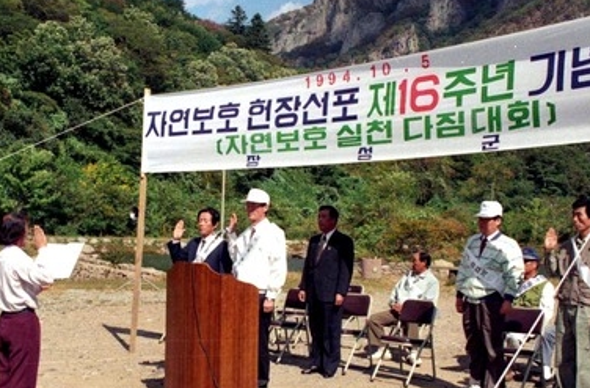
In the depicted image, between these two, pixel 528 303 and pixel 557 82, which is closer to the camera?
pixel 557 82

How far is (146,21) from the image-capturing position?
192 feet

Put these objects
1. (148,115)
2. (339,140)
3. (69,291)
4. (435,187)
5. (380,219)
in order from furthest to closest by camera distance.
(435,187) > (380,219) > (69,291) > (148,115) > (339,140)

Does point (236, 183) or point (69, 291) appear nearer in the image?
point (69, 291)

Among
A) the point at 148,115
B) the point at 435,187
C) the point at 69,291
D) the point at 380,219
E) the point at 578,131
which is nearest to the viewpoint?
the point at 578,131

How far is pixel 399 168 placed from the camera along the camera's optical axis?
4650 centimetres

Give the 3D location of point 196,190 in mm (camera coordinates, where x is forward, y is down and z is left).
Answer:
(38071, -147, 4672)

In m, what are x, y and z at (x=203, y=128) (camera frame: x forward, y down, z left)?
(8.83, -0.72, 1.01)

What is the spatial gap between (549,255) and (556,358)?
940 mm

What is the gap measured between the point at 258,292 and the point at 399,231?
24.0 metres

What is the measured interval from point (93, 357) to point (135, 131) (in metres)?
32.9

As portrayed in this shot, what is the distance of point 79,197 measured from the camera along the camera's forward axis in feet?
103

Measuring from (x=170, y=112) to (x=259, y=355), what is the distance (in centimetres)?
334

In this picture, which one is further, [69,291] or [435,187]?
[435,187]

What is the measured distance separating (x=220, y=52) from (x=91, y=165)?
2251 centimetres

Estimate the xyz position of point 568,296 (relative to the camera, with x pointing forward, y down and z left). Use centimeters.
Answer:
(639, 81, -216)

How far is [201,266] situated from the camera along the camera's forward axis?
6392mm

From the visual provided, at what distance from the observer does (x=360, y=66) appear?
25.3 ft

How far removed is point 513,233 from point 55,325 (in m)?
27.5

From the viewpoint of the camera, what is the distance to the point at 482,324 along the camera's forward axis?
6.96 m

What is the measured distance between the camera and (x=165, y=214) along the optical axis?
33.9 metres

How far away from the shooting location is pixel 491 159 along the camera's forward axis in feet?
165

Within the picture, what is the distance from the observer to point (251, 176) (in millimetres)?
39404
